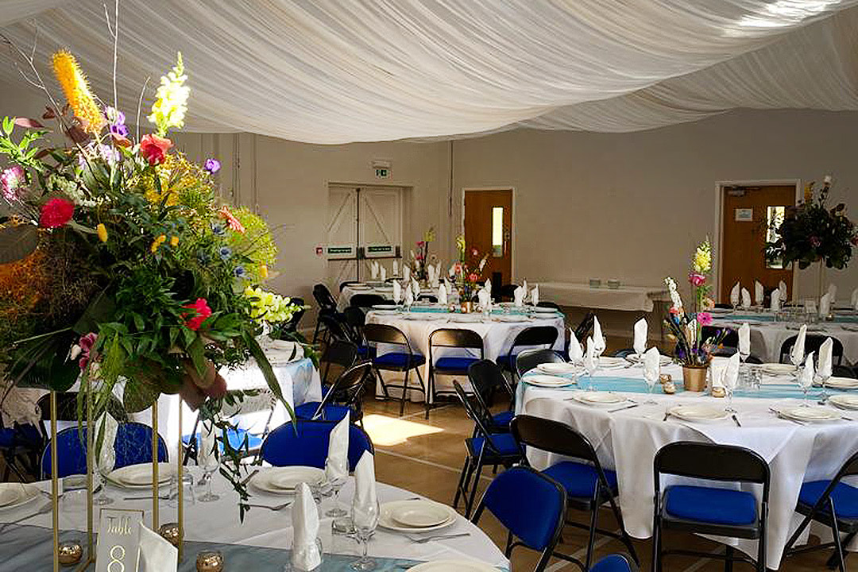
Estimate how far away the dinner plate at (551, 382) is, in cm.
518.0
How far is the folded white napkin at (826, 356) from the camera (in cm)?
501.6
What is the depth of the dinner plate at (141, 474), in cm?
318.0
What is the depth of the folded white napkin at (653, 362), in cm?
484.8
